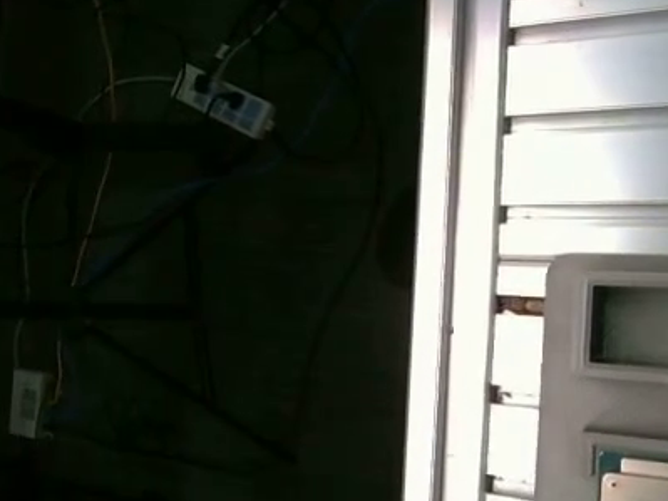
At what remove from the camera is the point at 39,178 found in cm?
128.5

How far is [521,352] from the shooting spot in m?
0.256

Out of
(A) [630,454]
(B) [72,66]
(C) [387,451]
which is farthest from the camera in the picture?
(B) [72,66]

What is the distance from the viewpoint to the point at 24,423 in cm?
122.2

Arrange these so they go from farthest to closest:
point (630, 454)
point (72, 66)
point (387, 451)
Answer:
point (72, 66)
point (387, 451)
point (630, 454)

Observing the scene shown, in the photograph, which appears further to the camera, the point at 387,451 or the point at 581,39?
the point at 387,451

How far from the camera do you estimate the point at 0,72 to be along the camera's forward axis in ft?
4.394

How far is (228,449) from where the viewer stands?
1090 millimetres

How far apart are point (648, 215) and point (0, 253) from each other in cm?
131.5

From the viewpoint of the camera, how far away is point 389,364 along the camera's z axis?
101.5 centimetres

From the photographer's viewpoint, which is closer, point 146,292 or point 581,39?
point 581,39

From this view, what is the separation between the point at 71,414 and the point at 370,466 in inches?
23.14

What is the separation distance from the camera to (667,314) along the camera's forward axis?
0.783 ft

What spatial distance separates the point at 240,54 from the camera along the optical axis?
3.782ft

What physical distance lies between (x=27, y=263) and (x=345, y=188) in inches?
25.91

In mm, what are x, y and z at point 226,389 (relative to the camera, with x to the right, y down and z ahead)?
(-181, 235, 1101)

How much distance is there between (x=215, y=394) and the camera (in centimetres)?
110.7

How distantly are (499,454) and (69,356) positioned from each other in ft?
3.672

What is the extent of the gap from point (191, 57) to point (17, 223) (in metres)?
0.484

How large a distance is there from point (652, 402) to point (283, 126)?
36.93 inches

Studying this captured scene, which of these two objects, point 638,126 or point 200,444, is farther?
point 200,444

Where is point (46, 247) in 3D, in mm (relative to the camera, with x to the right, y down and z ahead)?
(-561, -6, 1268)

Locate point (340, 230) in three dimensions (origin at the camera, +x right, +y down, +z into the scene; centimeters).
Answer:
(1.0, -3.1, 106.5)
